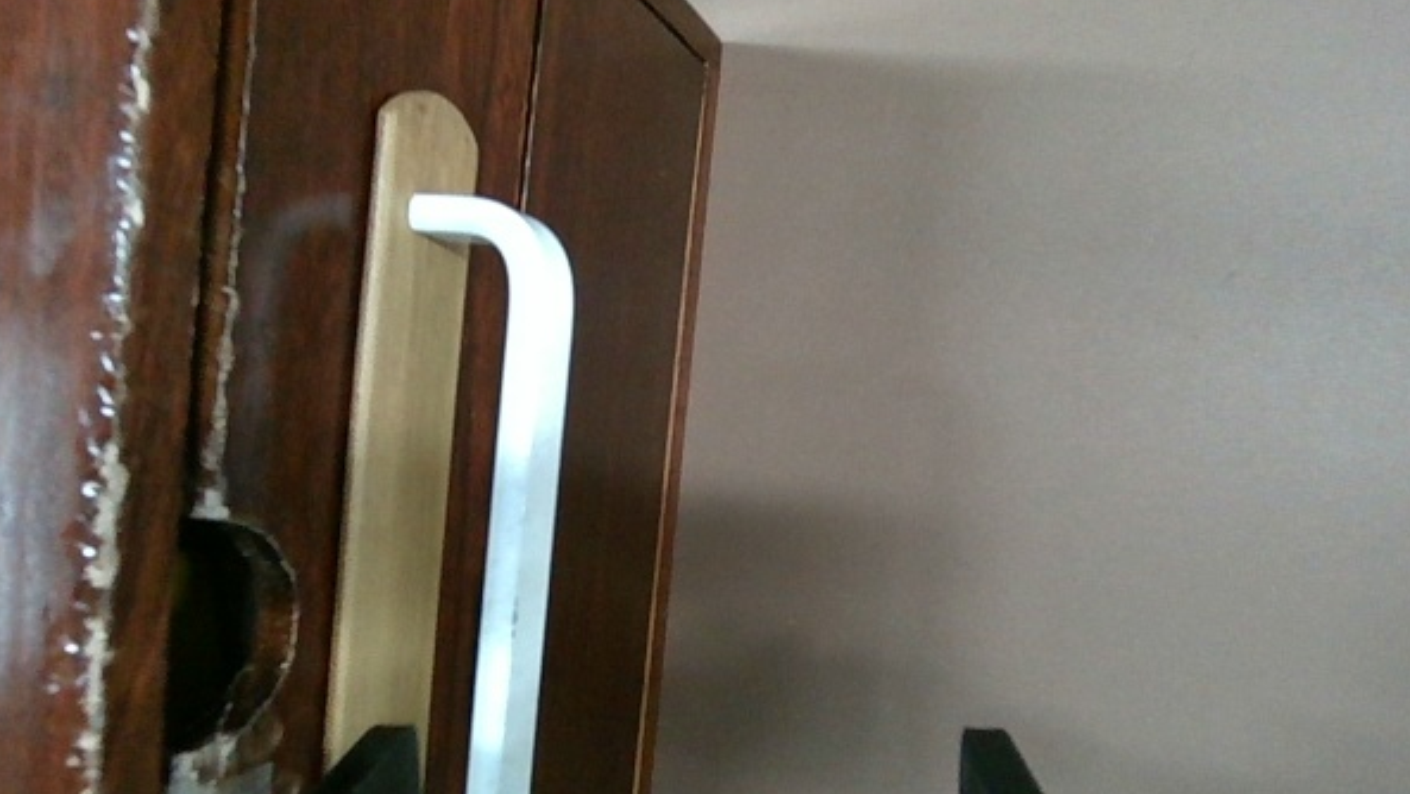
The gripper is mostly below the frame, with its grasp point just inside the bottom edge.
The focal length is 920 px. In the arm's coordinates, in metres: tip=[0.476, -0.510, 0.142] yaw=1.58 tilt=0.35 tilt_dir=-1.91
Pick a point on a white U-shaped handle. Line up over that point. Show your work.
White U-shaped handle: at (540, 298)
Spot straight below the gripper: (865, 625)
Gap right in the picture ~ -0.028 m
Gap up in the picture ~ 0.087 m
Picture right, in the arm's axes = (cos(yaw), sin(yaw)) = (cos(1.58), sin(1.58)) = (-0.009, 1.000)
Picture up, in the arm's axes = (-sin(yaw), cos(yaw)) = (-1.000, -0.009)
Move = gap right * picture right + gap up * picture up = -0.028 * (-0.009, 1.000) + 0.087 * (-1.000, -0.009) = (-0.087, -0.029) m
Goal = tip + move = (0.476, -0.510) + (-0.087, -0.029) = (0.389, -0.539) m
Length of the move = sqrt((-0.087)**2 + (-0.029)**2) = 0.092 m
Lined up already (within 0.02 m)? 0.092 >= 0.02, so no
